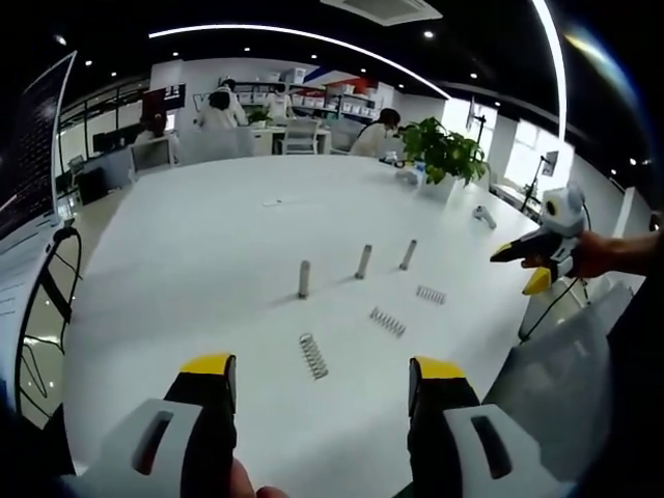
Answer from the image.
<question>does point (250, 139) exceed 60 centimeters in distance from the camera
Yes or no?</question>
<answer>Yes</answer>
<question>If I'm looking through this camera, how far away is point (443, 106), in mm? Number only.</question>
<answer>4424</answer>
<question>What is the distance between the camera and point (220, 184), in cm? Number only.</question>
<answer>62.6</answer>
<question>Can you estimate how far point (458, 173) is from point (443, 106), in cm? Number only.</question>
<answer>609.6</answer>
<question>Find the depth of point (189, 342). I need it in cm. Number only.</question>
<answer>21.0</answer>
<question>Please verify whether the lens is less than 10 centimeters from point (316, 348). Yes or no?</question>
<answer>No</answer>
